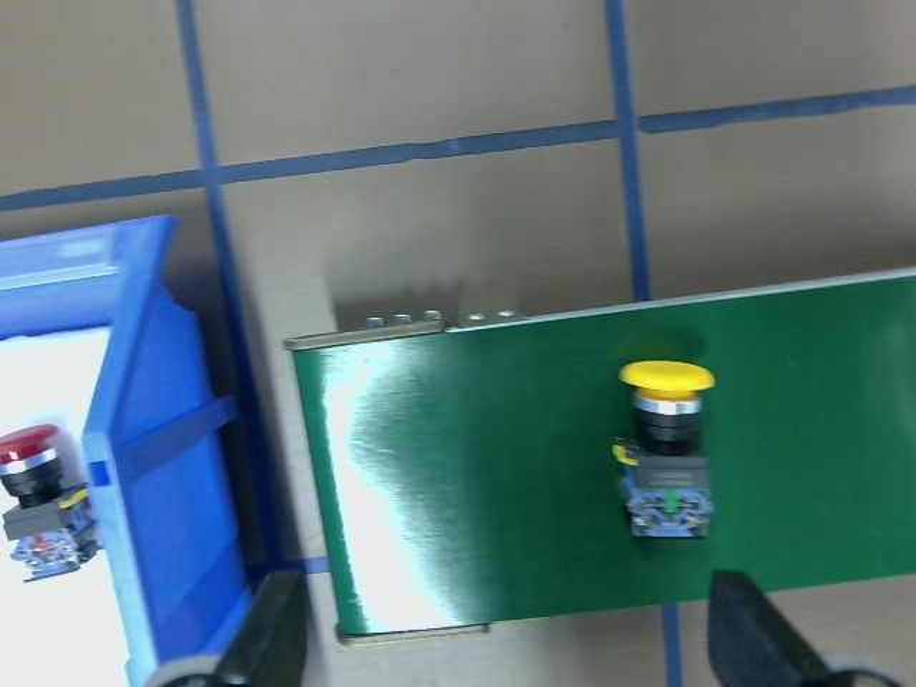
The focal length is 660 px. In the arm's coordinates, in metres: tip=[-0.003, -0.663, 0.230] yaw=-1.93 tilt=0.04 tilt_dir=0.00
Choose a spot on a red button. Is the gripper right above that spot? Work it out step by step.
Red button: at (30, 442)
Where the gripper would land: (494, 437)
Offset right in the picture ≈ -0.242 m
Offset up in the picture ≈ -0.003 m
Picture right, in the arm's axes = (cos(yaw), sin(yaw)) = (cos(-1.93), sin(-1.93)) = (-0.352, -0.936)
Picture up, in the arm's axes = (-sin(yaw), cos(yaw)) = (0.936, -0.352)
Move = offset right * picture right + offset up * picture up = -0.242 * (-0.352, -0.936) + (-0.003) * (0.936, -0.352) = (0.082, 0.228) m
New position = tip + move = (-0.003, -0.663) + (0.082, 0.228) = (0.079, -0.435) m
Distance to move = sqrt(0.082^2 + 0.228^2) = 0.242 m
Lined up (within 0.02 m)? 0.242 >= 0.02, so no
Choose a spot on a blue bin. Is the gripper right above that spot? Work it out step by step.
Blue bin: at (161, 497)
Where the gripper would land: (494, 437)
Offset right in the picture ≈ -0.150 m
Offset up in the picture ≈ -0.018 m
Picture right, in the arm's axes = (cos(yaw), sin(yaw)) = (cos(-1.93), sin(-1.93)) = (-0.352, -0.936)
Picture up, in the arm's axes = (-sin(yaw), cos(yaw)) = (0.936, -0.352)
Move = offset right * picture right + offset up * picture up = -0.150 * (-0.352, -0.936) + (-0.018) * (0.936, -0.352) = (0.036, 0.147) m
New position = tip + move = (-0.003, -0.663) + (0.036, 0.147) = (0.033, -0.516) m
Distance to move = sqrt(0.036^2 + 0.147^2) = 0.151 m
Lined up (within 0.02 m)? 0.151 >= 0.02, so no
